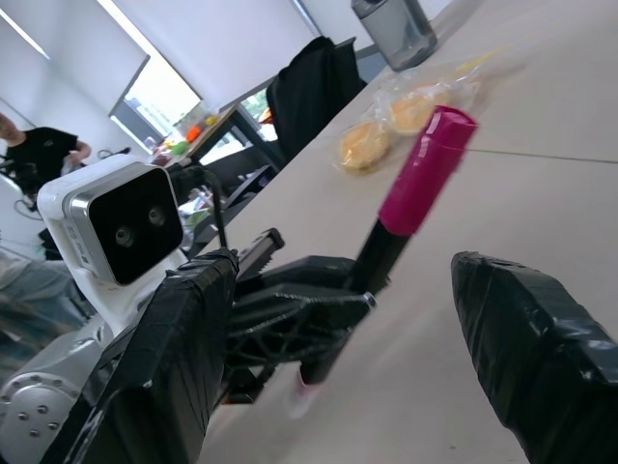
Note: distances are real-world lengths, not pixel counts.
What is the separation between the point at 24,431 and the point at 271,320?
181 mm

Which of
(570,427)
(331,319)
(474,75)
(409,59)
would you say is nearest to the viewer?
(570,427)

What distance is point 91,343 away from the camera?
20.1cm

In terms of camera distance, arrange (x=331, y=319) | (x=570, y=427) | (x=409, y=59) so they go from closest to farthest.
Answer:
(x=570, y=427)
(x=331, y=319)
(x=409, y=59)

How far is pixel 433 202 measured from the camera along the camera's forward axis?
103 millimetres

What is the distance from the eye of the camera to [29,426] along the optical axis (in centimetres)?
20.1

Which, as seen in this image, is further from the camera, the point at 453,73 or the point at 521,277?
the point at 453,73

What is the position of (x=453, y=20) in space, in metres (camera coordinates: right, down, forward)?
(0.245, -0.346, 0.620)

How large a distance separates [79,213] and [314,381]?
11.3cm

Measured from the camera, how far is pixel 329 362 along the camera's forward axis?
0.480ft

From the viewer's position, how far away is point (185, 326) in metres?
0.065

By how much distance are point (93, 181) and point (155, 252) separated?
37 mm

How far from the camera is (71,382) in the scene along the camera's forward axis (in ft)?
0.663

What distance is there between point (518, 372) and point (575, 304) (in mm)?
16

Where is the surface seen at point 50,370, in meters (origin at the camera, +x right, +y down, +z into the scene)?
(-0.135, 0.074, 0.202)

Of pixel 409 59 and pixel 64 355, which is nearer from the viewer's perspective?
pixel 64 355

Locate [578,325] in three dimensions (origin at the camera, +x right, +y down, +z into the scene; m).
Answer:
(0.045, 0.015, 0.062)

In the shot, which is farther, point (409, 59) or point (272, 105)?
point (272, 105)

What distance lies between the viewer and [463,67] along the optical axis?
41.6 cm

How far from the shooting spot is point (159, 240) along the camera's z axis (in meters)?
0.161

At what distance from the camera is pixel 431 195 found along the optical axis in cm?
10.1

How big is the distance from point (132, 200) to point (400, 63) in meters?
0.571

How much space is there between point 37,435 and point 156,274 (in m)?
0.121
